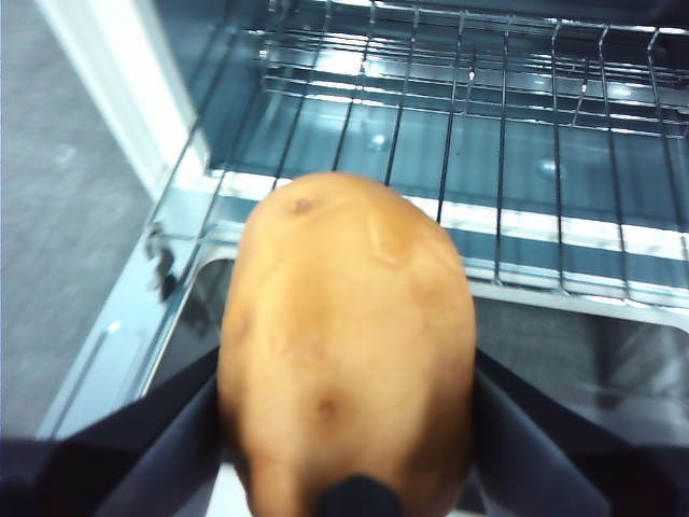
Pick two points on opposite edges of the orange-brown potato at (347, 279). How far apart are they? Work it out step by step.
Real size ≈ 5.9 cm
Opposite edges: (347, 173), (347, 477)
Apparent size = 477 - 173 = 304 px
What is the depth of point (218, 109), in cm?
24.8
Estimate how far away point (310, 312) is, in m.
0.08
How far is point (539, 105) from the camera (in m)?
0.30
